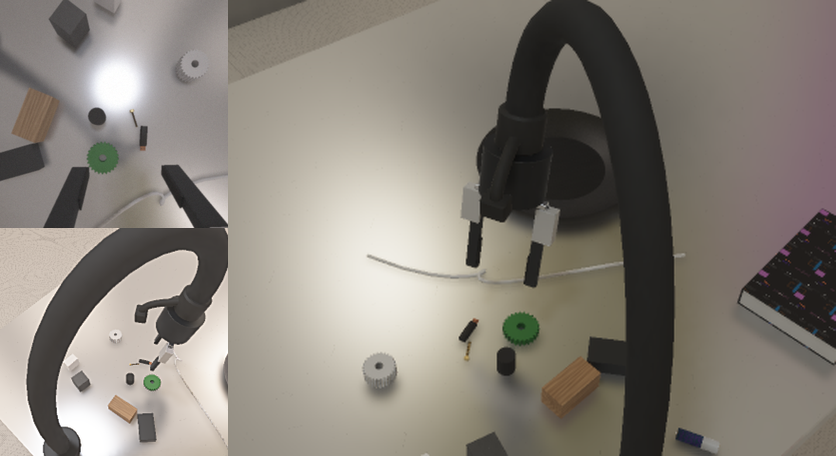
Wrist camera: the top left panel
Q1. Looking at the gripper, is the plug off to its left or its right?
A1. Right

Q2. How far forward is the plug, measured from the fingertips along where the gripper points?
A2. About 10.2 centimetres

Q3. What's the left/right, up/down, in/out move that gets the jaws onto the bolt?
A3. Right: 2.2 centimetres, up: 2.3 centimetres and forward: 11.3 centimetres

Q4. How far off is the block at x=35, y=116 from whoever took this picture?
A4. About 21.8 centimetres

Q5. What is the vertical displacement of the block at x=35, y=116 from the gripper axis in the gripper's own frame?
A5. Up: 3.0 centimetres

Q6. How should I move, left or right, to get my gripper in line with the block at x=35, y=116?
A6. Left

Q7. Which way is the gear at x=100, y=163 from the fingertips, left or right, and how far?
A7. Left: 2.9 centimetres

